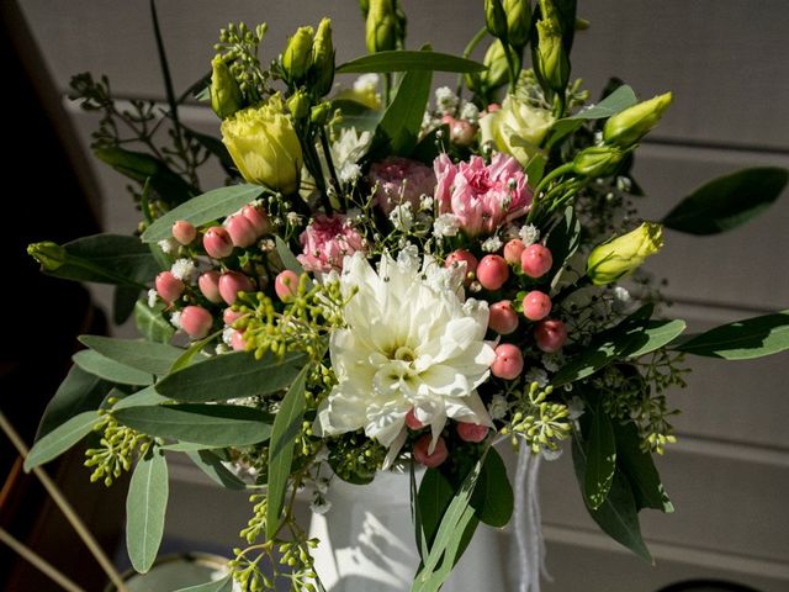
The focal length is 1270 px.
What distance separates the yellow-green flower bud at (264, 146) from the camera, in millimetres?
roughly 478 millimetres
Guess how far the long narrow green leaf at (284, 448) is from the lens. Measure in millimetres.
roughly 465 millimetres
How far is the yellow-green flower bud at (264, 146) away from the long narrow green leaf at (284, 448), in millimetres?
roughly 113 millimetres
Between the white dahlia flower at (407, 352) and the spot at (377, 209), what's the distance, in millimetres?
roughly 71 millimetres
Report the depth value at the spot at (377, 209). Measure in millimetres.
roughly 513 millimetres
